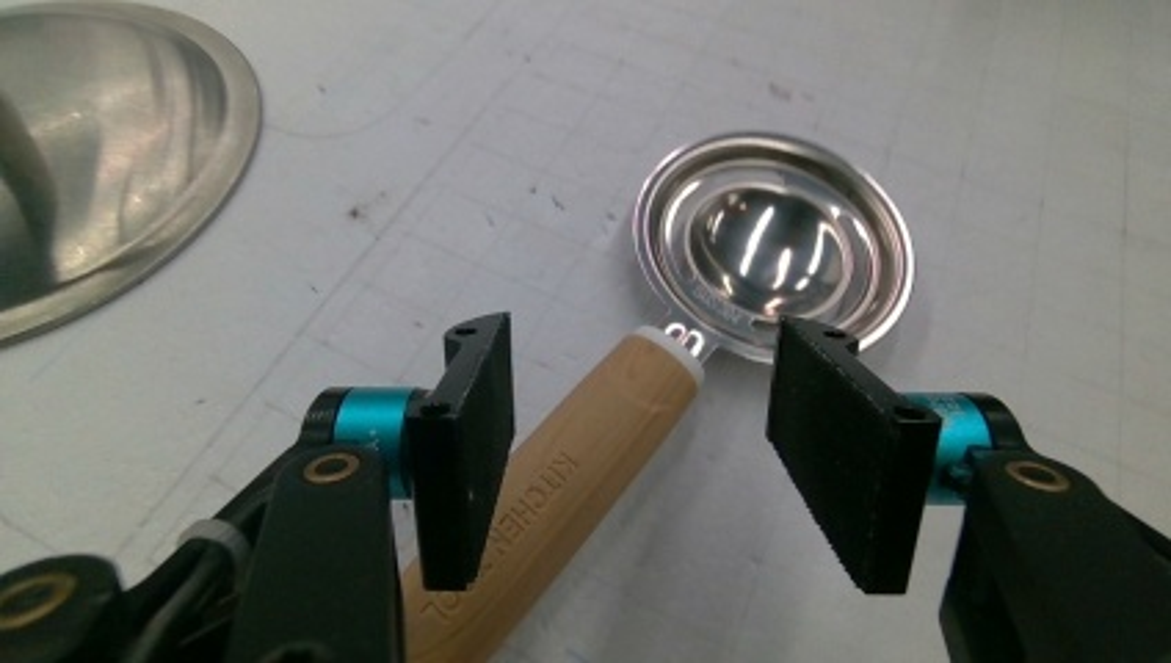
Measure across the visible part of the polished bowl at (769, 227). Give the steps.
True span ≈ 7.5 cm
Edges: (641, 263), (904, 225)
Span in pixels = √((904 - 641)² + (263 - 225)²) = 266 px
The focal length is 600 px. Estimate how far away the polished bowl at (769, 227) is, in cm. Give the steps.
Distance = focal length · true span / span in pixels = 600 · 7.5 / 266 = 16.9 cm
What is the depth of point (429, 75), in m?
0.211
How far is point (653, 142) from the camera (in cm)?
19.6
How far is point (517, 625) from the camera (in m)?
0.122
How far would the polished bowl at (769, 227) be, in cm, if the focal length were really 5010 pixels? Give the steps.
Distance = focal length · true span / span in pixels = 5010 · 7.5 / 266 = 141.3 cm
